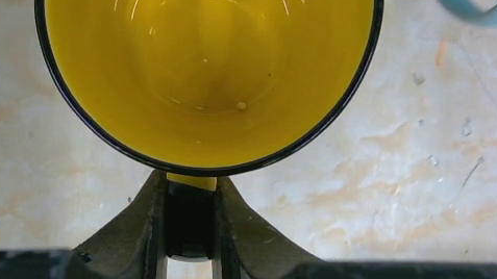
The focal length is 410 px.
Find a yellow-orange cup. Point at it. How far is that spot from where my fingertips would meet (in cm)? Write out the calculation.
Where the fingertips would meet: at (192, 182), depth ≈ 14.9 cm
Yellow-orange cup: at (208, 9), depth ≈ 14.6 cm
Ahead = object depth - fingertip depth = 14.6 - 14.9 = -0.3 cm
Right of the fingertips ≈ 0.6 cm
Down from the fingertips ≈ -6.2 cm
Distance = sqrt(ahead^2 + right^2 + down^2) = sqrt((-0.3)^2 + 0.6^2 + (-6.2)^2) = 6.2 cm
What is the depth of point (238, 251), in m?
0.078
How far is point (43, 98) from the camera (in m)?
0.246
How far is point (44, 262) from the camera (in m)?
0.034
